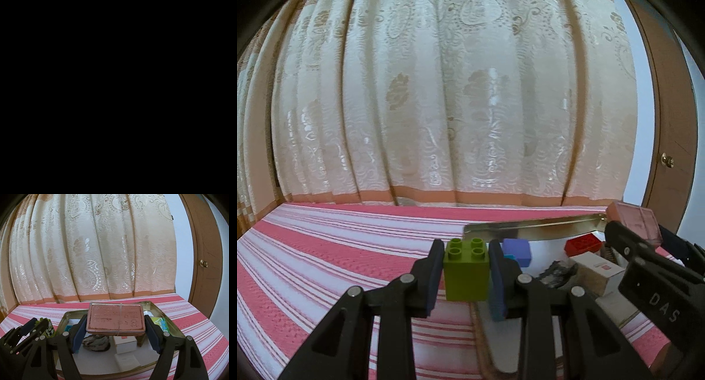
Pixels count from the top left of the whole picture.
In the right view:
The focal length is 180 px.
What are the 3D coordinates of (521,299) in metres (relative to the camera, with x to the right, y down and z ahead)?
(0.024, 0.043, 0.066)

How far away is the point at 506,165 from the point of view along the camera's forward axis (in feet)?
1.23

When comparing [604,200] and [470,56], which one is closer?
[470,56]

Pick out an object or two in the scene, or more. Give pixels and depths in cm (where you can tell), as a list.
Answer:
- red studded brick [584, 246]: 22.6 cm
- lime-green square plastic building block [466, 272]: 10.8 cm
- white carton [599, 267]: 15.8 cm
- blue plastic block [518, 251]
- pink-and-white striped cloth [324, 248]: 23.8 cm

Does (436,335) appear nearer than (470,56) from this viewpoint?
Yes

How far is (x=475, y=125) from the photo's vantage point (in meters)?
0.34

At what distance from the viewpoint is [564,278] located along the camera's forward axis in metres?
0.17

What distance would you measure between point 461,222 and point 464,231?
0.382 ft

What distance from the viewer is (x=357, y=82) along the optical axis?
0.869ft

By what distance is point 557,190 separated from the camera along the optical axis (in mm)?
401

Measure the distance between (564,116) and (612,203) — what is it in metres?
0.28

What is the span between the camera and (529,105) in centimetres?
33.1

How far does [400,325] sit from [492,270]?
6.3 cm

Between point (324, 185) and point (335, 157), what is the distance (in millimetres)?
106

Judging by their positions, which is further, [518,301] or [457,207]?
[457,207]

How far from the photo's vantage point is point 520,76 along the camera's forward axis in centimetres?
28.3

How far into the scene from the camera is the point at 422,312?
62 mm

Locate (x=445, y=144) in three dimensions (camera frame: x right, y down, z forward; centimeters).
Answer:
(-4.0, -11.2, 35.2)
